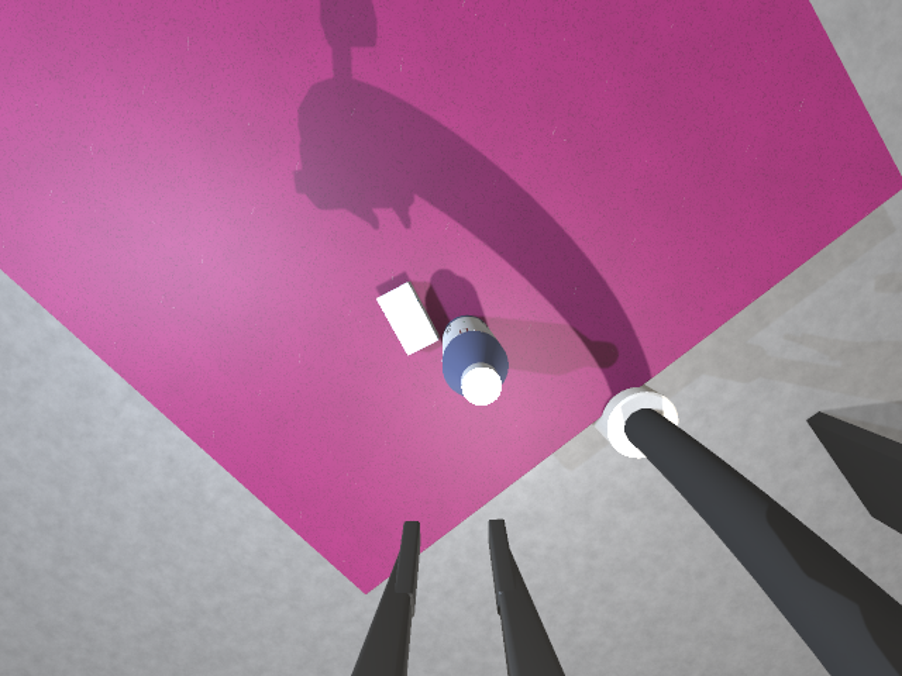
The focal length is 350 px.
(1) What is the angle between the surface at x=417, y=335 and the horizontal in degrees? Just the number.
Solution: 0
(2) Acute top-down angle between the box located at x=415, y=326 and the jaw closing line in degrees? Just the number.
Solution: 64
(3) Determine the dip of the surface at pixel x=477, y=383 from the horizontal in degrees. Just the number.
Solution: 0
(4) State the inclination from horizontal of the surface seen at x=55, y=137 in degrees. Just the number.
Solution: 0
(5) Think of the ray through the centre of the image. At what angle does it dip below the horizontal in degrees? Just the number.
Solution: 78
